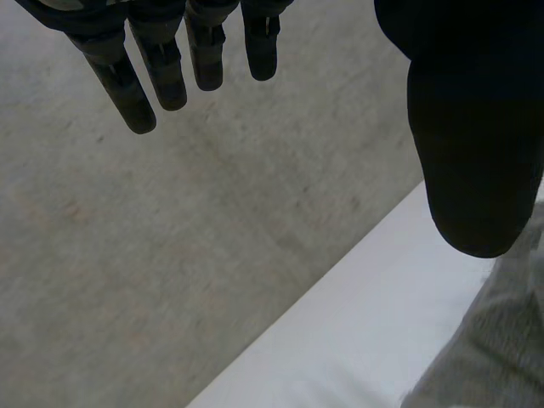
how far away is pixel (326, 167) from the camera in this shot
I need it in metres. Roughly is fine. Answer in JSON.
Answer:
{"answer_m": 0.75}
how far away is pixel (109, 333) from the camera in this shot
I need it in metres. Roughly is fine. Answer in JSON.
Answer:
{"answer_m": 0.59}
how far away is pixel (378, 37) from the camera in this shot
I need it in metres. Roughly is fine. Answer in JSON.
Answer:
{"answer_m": 0.84}
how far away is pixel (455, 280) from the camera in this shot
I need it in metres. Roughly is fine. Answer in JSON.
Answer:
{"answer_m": 0.39}
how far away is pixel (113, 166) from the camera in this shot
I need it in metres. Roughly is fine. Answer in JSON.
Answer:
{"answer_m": 0.63}
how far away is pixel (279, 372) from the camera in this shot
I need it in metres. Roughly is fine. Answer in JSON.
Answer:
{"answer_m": 0.48}
